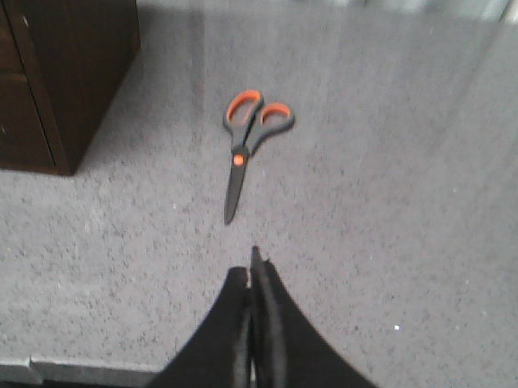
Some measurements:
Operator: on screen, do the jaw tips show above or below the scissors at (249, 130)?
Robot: below
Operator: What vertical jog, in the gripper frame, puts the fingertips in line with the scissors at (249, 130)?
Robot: 4.9 cm down
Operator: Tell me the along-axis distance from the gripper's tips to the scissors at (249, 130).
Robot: 37.3 cm
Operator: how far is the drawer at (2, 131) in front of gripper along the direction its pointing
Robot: 26.7 cm
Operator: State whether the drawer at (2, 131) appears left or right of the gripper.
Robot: left
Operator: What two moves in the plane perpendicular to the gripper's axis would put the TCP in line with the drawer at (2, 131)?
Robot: 21.1 cm left / 2.4 cm down
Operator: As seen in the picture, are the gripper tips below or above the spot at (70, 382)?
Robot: above
